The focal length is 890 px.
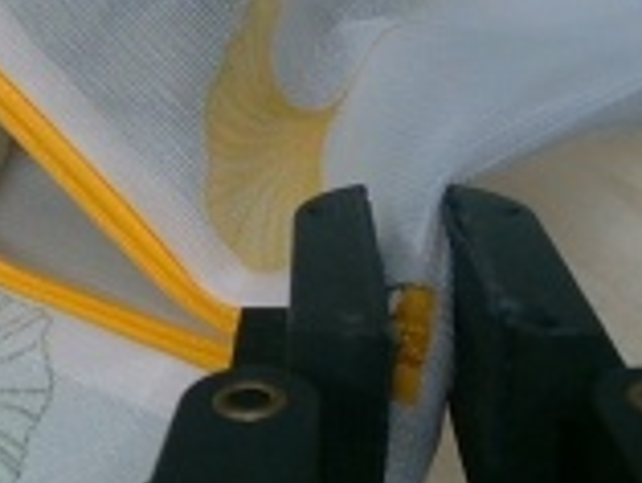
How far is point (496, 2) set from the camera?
8.75 inches

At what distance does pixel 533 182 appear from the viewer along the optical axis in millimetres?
215

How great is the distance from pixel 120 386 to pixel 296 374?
0.386 feet

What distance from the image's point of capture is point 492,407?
0.263 ft

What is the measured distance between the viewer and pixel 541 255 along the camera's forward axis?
0.091 meters

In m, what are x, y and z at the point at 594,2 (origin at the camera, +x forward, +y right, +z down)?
(0.222, 0.070, -0.061)

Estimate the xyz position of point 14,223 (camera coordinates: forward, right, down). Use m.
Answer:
(0.203, -0.070, -0.004)

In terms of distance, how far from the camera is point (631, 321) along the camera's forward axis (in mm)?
207

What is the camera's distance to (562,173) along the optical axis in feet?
0.707

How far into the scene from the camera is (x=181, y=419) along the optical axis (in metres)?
0.071

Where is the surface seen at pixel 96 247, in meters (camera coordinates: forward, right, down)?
(0.198, -0.050, 0.001)

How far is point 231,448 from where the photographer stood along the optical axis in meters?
0.067

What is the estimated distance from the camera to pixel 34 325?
193mm
